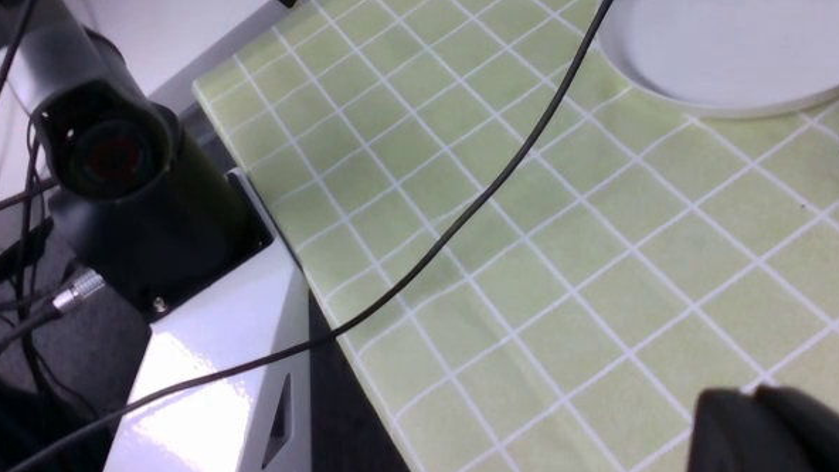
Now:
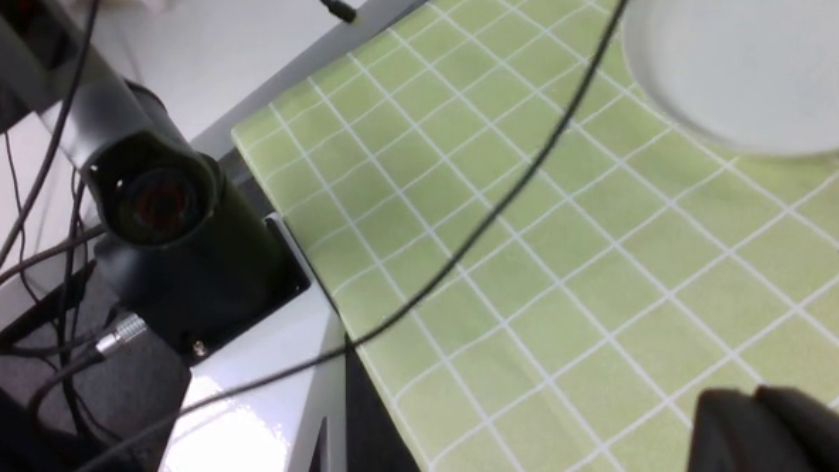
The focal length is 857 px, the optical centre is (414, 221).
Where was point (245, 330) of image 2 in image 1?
[208, 287]
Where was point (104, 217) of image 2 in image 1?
[53, 168]
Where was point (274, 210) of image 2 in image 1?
[236, 165]
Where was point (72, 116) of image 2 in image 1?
[24, 58]
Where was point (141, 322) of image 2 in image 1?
[98, 278]
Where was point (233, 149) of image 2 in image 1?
[194, 104]
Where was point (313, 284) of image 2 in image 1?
[276, 239]
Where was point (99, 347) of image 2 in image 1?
[56, 304]
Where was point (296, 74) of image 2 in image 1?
[260, 26]
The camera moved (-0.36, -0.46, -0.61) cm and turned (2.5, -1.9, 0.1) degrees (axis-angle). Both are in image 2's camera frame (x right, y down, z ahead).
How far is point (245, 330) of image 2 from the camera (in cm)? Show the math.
Match in image 1: (208, 287)
Lens distortion: small
Without the rotation = (208, 287) rotated by (-2.5, 1.9, -0.1) degrees = (237, 324)
Parallax in x = 237 - 245 = -8 px, too small to triangulate
Depth ≈ 54.5 cm
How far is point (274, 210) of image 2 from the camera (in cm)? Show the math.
Match in image 1: (236, 165)
Lens distortion: small
Without the rotation = (236, 165) rotated by (-2.5, 1.9, -0.1) degrees = (266, 203)
Parallax in x = 266 - 274 = -8 px, too small to triangulate
Depth ≈ 63.4 cm
